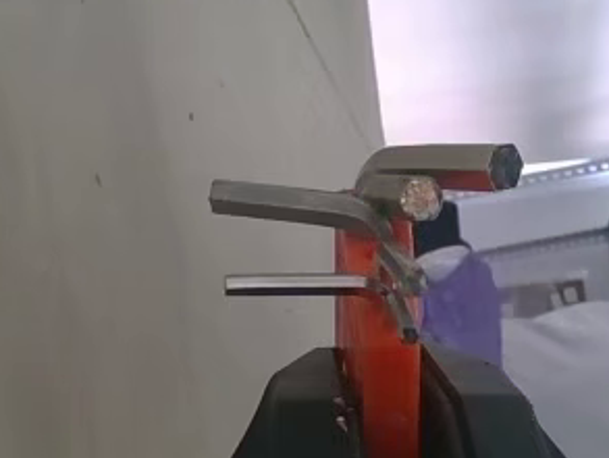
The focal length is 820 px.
- How far is the orange hex key holder at (381, 388) from me, looking through this camera?
[A] 3 cm
[B] 8 cm
[C] 4 cm
[D] 6 cm
- B
- How far is point (452, 384) from me, looking through this camera?
[A] 8 cm
[B] 14 cm
[C] 40 cm
[D] 24 cm
- A
- How far is point (42, 398) from me, looking through this camera?
[A] 24 cm
[B] 5 cm
[C] 11 cm
[D] 2 cm
- C
- How far is point (67, 148) from me, looking through this camera?
[A] 13 cm
[B] 48 cm
[C] 31 cm
[D] 20 cm
- A
- How far is point (138, 46) from me, looking through this camera?
[A] 8 cm
[B] 35 cm
[C] 4 cm
[D] 17 cm
- D
- How far is point (92, 67) from me, looking through this camera?
[A] 9 cm
[B] 5 cm
[C] 14 cm
- C
- Checking: how far is point (119, 138) from my camera right now?
[A] 8 cm
[B] 15 cm
- B
- So how far away from us is point (32, 282) in this picture?
[A] 11 cm
[B] 3 cm
[C] 7 cm
[D] 5 cm
- A
